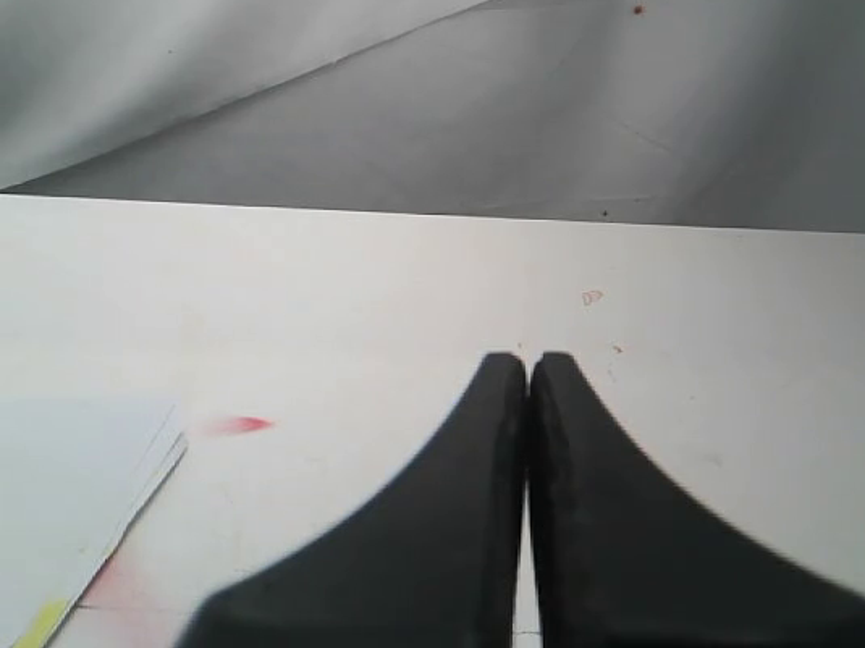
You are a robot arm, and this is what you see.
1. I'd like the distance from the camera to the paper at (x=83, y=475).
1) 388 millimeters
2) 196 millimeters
1
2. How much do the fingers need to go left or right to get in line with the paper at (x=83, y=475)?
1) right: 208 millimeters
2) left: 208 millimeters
2
